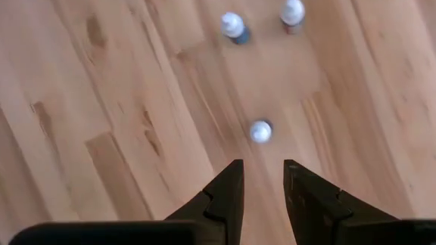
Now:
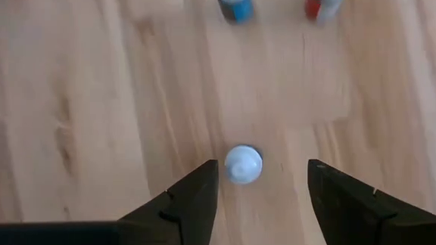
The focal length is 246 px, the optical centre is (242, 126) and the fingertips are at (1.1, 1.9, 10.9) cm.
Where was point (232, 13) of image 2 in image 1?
[237, 41]
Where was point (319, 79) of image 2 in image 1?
[298, 69]
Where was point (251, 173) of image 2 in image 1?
[266, 136]
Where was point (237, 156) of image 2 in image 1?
[256, 128]
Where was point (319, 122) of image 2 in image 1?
[304, 98]
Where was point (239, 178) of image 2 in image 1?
[259, 139]
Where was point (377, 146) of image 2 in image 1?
[340, 105]
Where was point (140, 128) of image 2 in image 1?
[194, 121]
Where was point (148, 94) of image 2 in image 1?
[194, 99]
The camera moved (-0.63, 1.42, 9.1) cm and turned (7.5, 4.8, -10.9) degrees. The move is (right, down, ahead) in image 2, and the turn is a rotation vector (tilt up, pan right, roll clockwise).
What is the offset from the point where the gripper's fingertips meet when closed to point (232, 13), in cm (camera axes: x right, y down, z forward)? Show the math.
Match in image 1: (237, 41)
Lens distortion: small
With the camera's turn undone = (237, 41) rotated by (-7.5, -4.8, 10.9) degrees = (230, 74)
Disparity in y = 74 - 13 = 61 px
Pixels from centre = 74 - 126 = -52 px
Depth = (focal length * move down - pixels from centre * move ahead) / disparity = (246 * 1.42 - (-52) * 9.1) / 61 = (349.32 - (-473.2)) / 61 = 822.52 / 61 = 13.5 cm
Right of the camera = (x - centre x) * depth / focal length = (232 - 242) * 13.5 / 246 = -0.5 cm
Down from the camera = (y - centre y) * depth / focal length = (13 - 126) * 13.5 / 246 = -6.2 cm
From the fingertips = (right, down, depth) - fingertips = (-0.5, -6.2, 13.5) - (1.1, 1.9, 10.9) = (-1.6, -8.1, 2.6) cm
If I closed now, would that point be between the fingertips? no
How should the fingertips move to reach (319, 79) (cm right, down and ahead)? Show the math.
Match in image 1: (298, 69)
Lens distortion: small
With the camera's turn undone = (298, 69) rotated by (-7.5, -4.8, 10.9) degrees = (282, 112)
Disparity in x = 282 - 319 = -37 px
Pixels from centre = 282 - 242 = 40 px
Depth = (focal length * move right - pixels from centre * move ahead) / disparity = (246 * (-0.63) - 40 * 9.1) / (-37) = (-154.98 - 364) / (-37) = -518.98 / (-37) = 14.0 cm
Right of the camera = (x - centre x) * depth / focal length = (319 - 242) * 14.0 / 246 = 4.4 cm
Down from the camera = (y - centre y) * depth / focal length = (79 - 126) * 14.0 / 246 = -2.7 cm
From the fingertips = (right, down, depth) - fingertips = (4.4, -2.7, 14.0) - (1.1, 1.9, 10.9) = (3.3, -4.6, 3.1) cm
If I closed now, would that point be between the fingertips? no
